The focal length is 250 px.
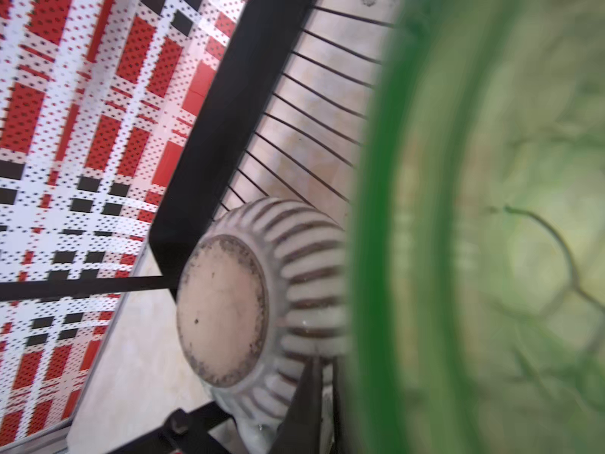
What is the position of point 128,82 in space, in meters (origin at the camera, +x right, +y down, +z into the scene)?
(-0.207, -0.163, 0.325)

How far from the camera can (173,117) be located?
37.4 centimetres

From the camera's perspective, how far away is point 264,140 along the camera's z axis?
237 mm

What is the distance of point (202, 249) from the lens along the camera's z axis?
12.8 centimetres

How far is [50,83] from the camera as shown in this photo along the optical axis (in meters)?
0.287

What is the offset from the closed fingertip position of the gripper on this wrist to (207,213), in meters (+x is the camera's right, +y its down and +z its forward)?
(-0.093, -0.061, 0.142)

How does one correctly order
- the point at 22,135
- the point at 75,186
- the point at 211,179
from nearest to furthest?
the point at 211,179 < the point at 22,135 < the point at 75,186

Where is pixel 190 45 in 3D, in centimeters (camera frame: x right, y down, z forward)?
(-14.2, -21.9, 34.2)

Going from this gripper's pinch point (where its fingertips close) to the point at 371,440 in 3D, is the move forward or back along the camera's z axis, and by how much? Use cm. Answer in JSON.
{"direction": "back", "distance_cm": 3.8}

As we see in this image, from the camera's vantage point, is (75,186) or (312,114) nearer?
(312,114)

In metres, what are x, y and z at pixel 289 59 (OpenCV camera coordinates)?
(-0.010, -0.133, 0.217)

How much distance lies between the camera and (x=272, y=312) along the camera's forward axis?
0.101m

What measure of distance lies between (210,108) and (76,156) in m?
0.247

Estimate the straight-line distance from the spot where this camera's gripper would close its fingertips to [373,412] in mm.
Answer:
78

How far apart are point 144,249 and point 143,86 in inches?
8.95

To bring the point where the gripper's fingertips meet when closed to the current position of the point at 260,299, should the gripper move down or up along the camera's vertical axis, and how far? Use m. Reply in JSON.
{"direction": "up", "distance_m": 0.023}

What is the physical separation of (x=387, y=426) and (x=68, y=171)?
1.377ft

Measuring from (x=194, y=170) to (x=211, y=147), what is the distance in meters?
0.022

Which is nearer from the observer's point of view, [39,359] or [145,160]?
[145,160]

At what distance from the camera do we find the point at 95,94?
31.3cm

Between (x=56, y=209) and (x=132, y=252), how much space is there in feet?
0.380

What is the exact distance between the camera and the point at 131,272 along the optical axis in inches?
18.01

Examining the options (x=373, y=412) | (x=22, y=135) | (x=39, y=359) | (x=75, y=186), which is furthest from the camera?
(x=39, y=359)

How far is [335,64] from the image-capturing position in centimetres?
19.8

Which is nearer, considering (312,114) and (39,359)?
(312,114)

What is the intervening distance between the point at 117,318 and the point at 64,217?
17.8cm

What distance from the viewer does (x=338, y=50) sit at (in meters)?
0.197
